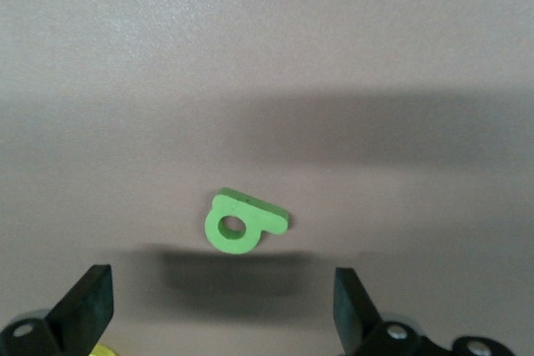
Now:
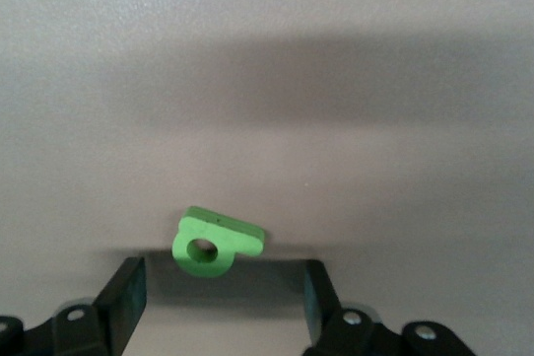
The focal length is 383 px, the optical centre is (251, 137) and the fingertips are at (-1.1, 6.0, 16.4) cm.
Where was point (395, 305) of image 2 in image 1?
[413, 302]
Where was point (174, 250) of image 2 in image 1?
[207, 226]
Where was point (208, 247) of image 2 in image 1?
[236, 226]
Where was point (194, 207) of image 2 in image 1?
[226, 188]
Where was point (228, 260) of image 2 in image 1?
[255, 237]
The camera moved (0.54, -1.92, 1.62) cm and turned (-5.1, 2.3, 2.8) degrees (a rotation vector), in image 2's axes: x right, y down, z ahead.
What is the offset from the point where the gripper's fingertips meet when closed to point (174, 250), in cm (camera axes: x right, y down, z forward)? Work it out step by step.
Same point in image 1: (207, 226)
Lens distortion: small
Corrected for the turn = (207, 226) rotated by (5.1, -2.3, -2.8) degrees = (196, 193)
Disparity in y = 193 - 250 = -57 px
Pixels from centre = 193 - 137 = 56 px
Depth = (focal length * move down - pixels from centre * move ahead) / disparity = (383 * (-1.92) - 56 * 1.62) / (-57) = (-735.36 - 90.72) / (-57) = -826.08 / (-57) = 14.5 cm
Right of the camera = (x - centre x) * depth / focal length = (174 - 251) * 14.5 / 383 = -2.9 cm
Down from the camera = (y - centre y) * depth / focal length = (250 - 137) * 14.5 / 383 = 4.3 cm
From the fingertips = (right, down, depth) - fingertips = (-2.9, 4.3, 14.5) - (-1.1, 6.0, 16.4) = (-1.8, -1.7, -1.9) cm
Is that point where the fingertips would close? no
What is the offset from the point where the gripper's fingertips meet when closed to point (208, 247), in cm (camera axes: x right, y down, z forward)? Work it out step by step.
Same point in image 1: (236, 226)
Lens distortion: small
Corrected for the turn = (236, 226) rotated by (5.1, -2.3, -2.8) degrees = (224, 192)
Disparity in y = 192 - 247 = -55 px
Pixels from centre = 192 - 137 = 55 px
Depth = (focal length * move down - pixels from centre * move ahead) / disparity = (383 * (-1.92) - 55 * 1.62) / (-55) = (-735.36 - 89.1) / (-55) = -824.46 / (-55) = 15.0 cm
Right of the camera = (x - centre x) * depth / focal length = (208 - 251) * 15.0 / 383 = -1.7 cm
Down from the camera = (y - centre y) * depth / focal length = (247 - 137) * 15.0 / 383 = 4.3 cm
From the fingertips = (right, down, depth) - fingertips = (-1.7, 4.3, 15.0) - (-1.1, 6.0, 16.4) = (-0.6, -1.7, -1.4) cm
Is that point where the fingertips would close? no
